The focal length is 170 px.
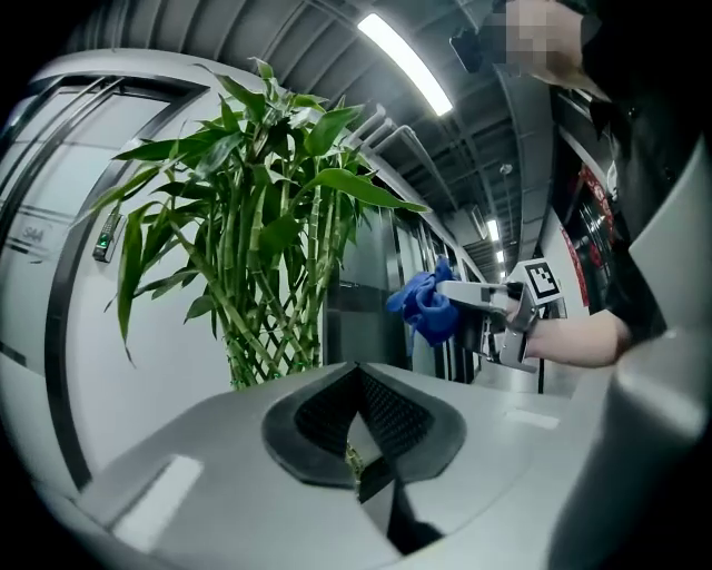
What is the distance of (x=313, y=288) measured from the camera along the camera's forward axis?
32.0 centimetres

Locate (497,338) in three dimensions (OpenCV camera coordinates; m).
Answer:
(0.195, 0.080, 0.186)

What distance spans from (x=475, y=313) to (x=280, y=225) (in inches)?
12.93

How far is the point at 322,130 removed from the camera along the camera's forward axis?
0.23 m

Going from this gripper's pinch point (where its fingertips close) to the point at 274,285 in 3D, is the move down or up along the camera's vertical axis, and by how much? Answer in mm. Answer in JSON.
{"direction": "up", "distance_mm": 47}

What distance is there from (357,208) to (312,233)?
10.25 inches

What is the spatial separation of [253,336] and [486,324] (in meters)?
0.39

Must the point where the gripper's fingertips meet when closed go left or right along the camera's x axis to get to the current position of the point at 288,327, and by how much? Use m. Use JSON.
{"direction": "left", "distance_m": 0.130}

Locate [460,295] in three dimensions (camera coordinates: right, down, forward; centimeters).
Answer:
(14.0, 1.9, 20.7)

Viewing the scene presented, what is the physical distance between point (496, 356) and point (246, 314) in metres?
0.41

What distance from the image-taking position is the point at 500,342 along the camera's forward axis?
18.2 cm

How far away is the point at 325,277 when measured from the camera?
382mm

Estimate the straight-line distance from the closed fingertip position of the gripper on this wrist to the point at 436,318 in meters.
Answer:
0.14

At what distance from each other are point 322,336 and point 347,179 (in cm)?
74.6

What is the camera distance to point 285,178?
0.918 feet

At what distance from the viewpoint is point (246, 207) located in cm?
23.3

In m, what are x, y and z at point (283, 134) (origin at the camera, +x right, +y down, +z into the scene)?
(-0.133, -0.267, 0.230)

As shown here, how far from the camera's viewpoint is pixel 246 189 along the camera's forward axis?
0.24 m

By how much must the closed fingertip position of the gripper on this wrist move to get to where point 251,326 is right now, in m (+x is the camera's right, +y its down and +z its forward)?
(-0.194, 0.027, 0.155)

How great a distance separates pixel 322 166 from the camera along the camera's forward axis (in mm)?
351

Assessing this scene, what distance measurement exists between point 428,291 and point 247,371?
33.0 cm

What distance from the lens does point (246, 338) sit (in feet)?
0.83
